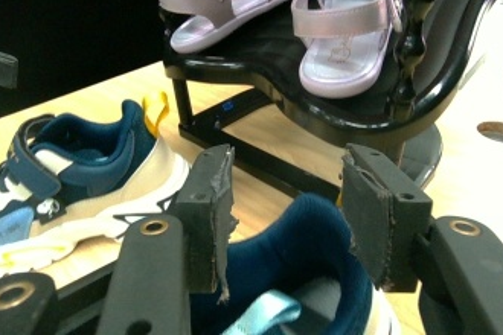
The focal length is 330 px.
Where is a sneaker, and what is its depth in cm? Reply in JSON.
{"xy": [89, 174], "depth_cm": 23.3}
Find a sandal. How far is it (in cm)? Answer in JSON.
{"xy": [342, 29], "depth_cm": 18.2}
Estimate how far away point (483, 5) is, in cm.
23.4
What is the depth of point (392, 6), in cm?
17.9
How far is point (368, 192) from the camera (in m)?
0.08
